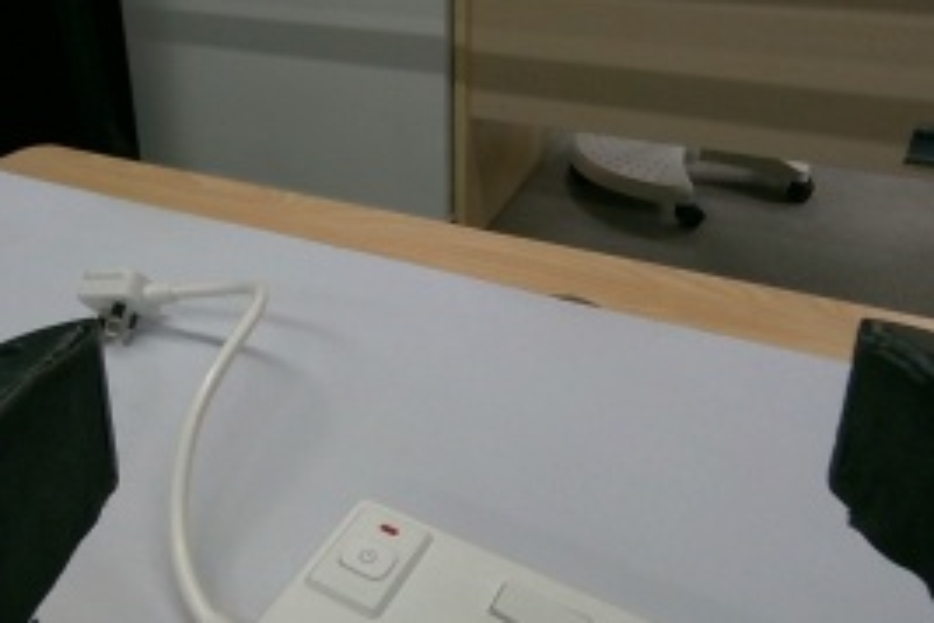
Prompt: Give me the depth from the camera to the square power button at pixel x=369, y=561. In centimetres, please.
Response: Approximately 25 centimetres.

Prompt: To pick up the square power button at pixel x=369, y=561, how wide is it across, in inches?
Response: 1 inch

